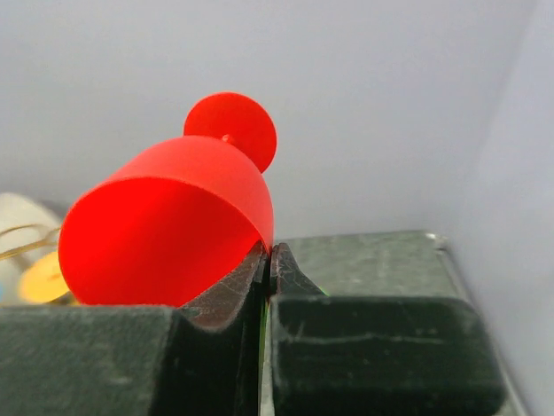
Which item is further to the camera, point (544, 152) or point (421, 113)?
point (421, 113)

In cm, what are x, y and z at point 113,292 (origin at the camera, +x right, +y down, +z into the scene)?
(-6.9, 3.5, 14.8)

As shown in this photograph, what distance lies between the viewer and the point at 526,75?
55.3 cm

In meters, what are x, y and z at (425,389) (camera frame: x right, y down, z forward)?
(0.012, 0.015, 0.028)

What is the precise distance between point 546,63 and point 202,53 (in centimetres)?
53.1

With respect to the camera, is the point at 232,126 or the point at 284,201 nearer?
the point at 232,126

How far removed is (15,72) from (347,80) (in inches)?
21.93

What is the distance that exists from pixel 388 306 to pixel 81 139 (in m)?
0.760

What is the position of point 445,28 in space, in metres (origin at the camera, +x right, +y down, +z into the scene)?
(0.268, -0.285, 0.541)

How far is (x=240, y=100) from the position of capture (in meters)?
0.259

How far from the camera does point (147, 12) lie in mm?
528

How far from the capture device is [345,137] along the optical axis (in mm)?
686

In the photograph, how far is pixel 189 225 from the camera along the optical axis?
18.1 centimetres

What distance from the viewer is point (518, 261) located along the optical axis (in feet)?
1.967

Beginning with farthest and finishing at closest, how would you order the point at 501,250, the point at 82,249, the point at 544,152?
the point at 501,250 > the point at 544,152 > the point at 82,249

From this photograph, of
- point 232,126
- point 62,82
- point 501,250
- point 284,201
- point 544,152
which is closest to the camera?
point 232,126

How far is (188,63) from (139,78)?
3.54 inches

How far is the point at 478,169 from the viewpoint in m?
0.714

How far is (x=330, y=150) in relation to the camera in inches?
27.83

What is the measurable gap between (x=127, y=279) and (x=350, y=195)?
2.246ft

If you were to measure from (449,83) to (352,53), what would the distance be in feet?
0.620

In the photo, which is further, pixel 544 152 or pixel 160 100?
pixel 160 100

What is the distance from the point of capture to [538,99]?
1.732 ft
